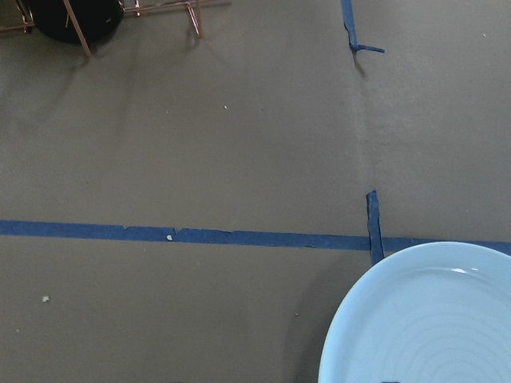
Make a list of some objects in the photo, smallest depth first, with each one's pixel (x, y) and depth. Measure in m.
light blue plate: [436, 312], 0.232 m
black round container: [97, 19], 0.286 m

